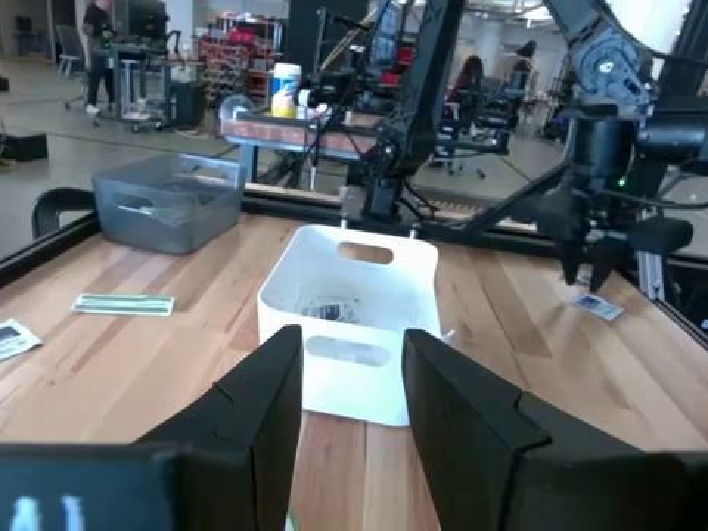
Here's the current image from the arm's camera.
From where the camera sits, does the spot at pixel [357, 331] lie nearer than the spot at pixel [539, 278]? Reply YES or NO.
YES

How far does the camera sit from the tray at [345, 301], in m? Just the number.
0.504

Check which of the spot at pixel [289, 409] and the spot at pixel [450, 263] is farther from the camera.
spot at pixel [450, 263]

Range to the spot at pixel [627, 369], in m? Just the number.
0.477

I'd like the distance from the camera to the spot at pixel [494, 480]. Give it in m. Just the number.
0.067

Estimate depth: the spot at pixel [319, 300]. Give it in m. Just the number.
0.497

Not the pixel distance, the real one: how far is the spot at pixel [319, 300] from the tray at [345, 301], in m? Just the number.
0.028

